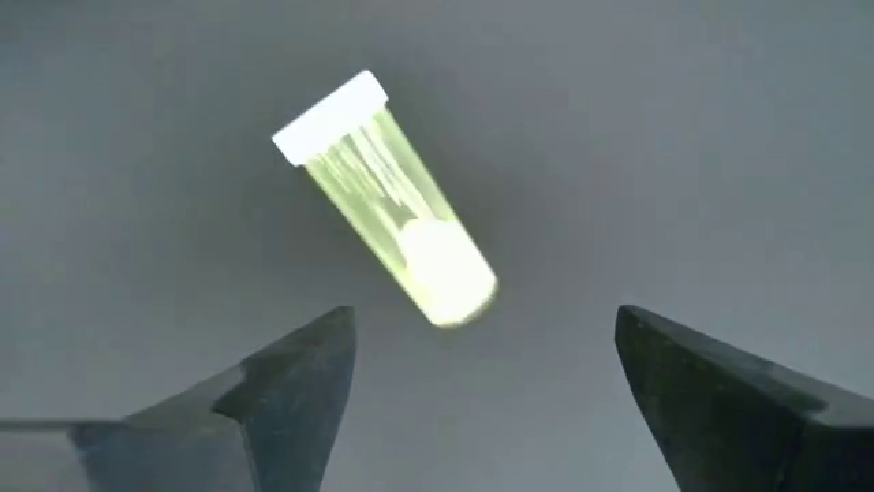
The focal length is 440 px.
Input: Is it a move to the right to line the TCP up with the white cap seen at 353,103?
(1) Yes
(2) No
Output: 2
Input: What is the forward (approach-axis) distance from the jaw tips to the white cap seen at 353,103? Use centimetres.
Output: 0.7 cm
Input: Find how much the white cap seen at 353,103 is above or below the end effector axis, per the wrist camera.
(1) up by 5.3 cm
(2) down by 5.3 cm
Output: 1
